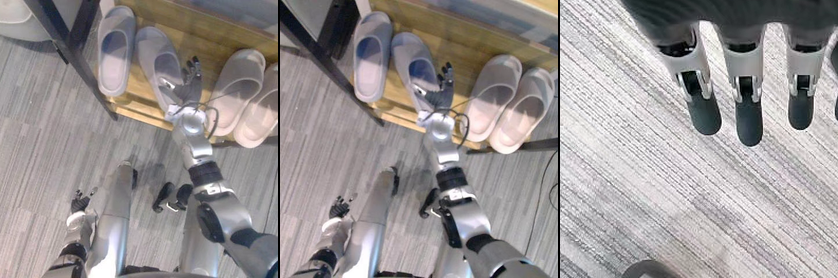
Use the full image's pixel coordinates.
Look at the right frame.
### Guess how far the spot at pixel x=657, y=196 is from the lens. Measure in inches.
Approximately 17.1 inches.

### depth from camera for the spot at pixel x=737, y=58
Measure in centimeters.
Around 12.2 centimeters.

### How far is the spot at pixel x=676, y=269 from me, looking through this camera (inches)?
About 15.7 inches.

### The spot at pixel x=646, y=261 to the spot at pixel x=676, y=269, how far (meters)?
roughly 0.038 meters

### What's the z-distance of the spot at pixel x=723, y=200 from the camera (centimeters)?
Estimated at 43.2 centimeters.

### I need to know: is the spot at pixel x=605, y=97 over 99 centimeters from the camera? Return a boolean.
false

